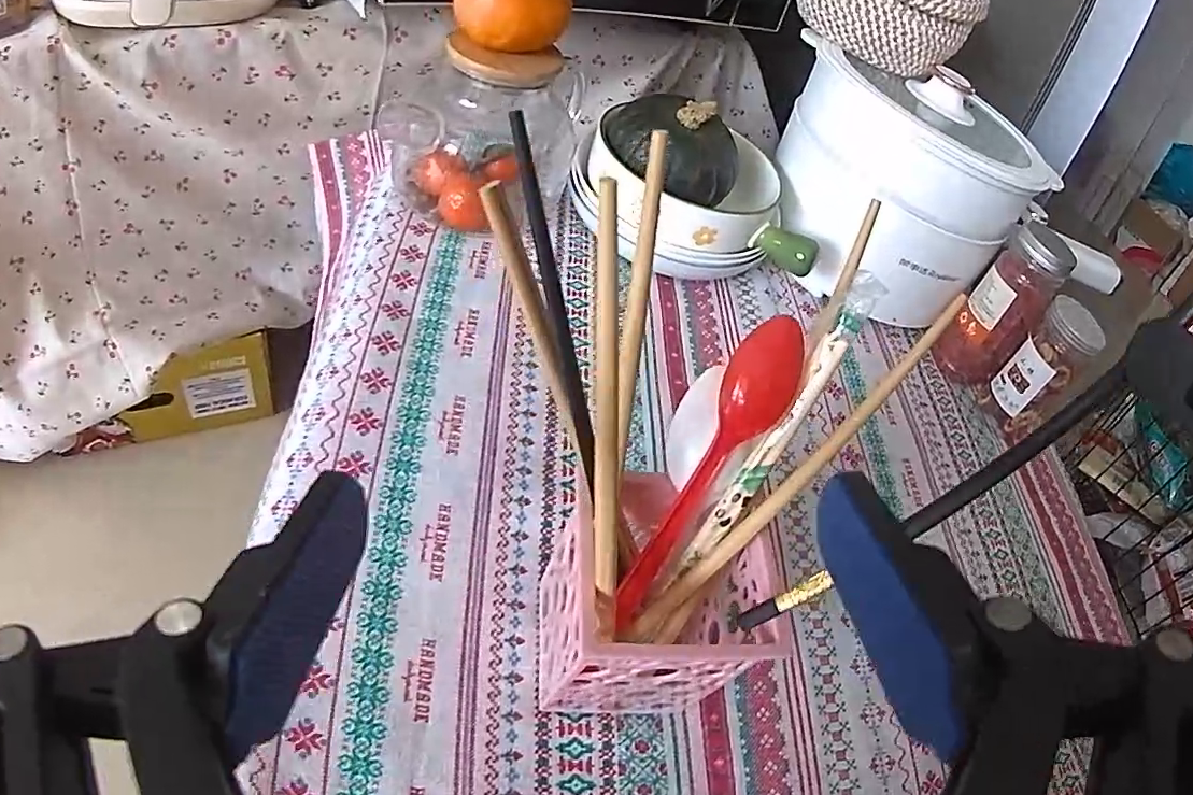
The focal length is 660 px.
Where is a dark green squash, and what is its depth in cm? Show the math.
Pixel: (699, 145)
Edge pixels: (601, 135), (737, 158)
Apparent size = √((737 − 601)² + (158 − 135)²) = 138 px
Physical size ≈ 10.0 cm
Distance from the camera = focal length × physical size / apparent size = 660 × 10.0 / 138 = 47.8 cm
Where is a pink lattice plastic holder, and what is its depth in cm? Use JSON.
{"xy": [585, 675], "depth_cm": 21.4}
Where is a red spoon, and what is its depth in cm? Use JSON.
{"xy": [765, 373], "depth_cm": 21.9}
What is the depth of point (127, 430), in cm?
55.3
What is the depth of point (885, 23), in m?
0.444
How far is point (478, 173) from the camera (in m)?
0.462
